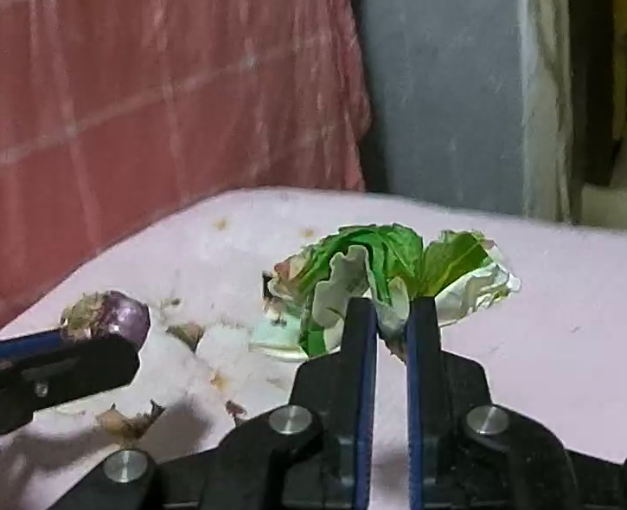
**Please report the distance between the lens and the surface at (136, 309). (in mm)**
181 millimetres

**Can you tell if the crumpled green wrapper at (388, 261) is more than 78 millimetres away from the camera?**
yep

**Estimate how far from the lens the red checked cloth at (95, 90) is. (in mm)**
373 millimetres

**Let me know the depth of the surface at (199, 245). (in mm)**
367 millimetres

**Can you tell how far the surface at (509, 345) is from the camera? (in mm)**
232 millimetres

